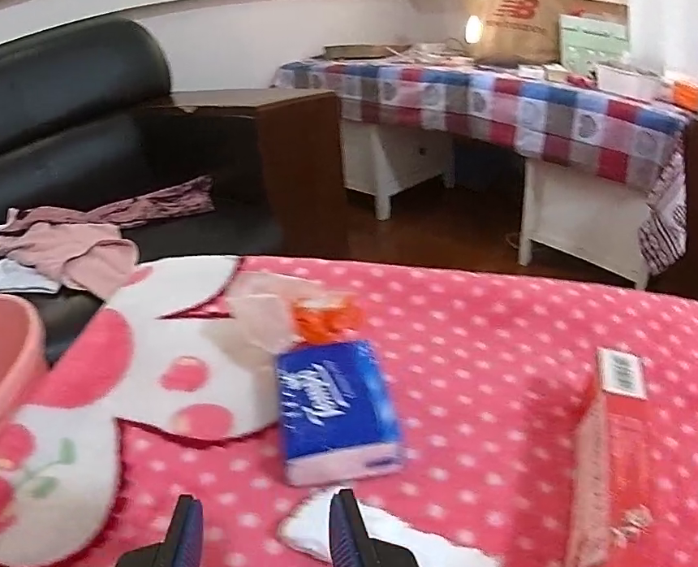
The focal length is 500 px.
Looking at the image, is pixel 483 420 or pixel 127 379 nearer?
pixel 483 420

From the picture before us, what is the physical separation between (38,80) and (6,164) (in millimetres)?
223

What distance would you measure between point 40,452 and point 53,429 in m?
0.017

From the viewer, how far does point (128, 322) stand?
323mm

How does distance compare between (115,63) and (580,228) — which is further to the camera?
(580,228)

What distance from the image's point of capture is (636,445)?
7.17 inches

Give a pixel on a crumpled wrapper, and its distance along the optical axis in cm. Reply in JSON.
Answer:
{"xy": [286, 314], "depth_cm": 26.8}

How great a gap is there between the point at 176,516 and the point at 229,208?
820 millimetres

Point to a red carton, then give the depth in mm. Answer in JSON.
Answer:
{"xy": [607, 485], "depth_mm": 167}

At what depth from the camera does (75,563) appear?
174mm

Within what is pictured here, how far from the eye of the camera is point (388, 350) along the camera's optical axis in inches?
11.88

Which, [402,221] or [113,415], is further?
[402,221]

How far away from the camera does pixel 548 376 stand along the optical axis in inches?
10.92

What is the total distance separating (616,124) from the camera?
1.005 m

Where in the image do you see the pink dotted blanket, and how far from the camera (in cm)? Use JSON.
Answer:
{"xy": [465, 412], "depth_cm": 25.7}

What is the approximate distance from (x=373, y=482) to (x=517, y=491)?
0.070m

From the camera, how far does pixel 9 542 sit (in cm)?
17.9

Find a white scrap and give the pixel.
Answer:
(424, 558)

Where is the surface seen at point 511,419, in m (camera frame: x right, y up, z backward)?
(0.088, -0.068, -0.250)

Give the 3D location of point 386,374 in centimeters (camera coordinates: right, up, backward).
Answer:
(2.2, -5.1, -28.4)

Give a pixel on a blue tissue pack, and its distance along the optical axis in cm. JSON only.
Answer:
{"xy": [335, 412], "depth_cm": 22.2}

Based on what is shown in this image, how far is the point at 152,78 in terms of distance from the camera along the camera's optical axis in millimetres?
1120
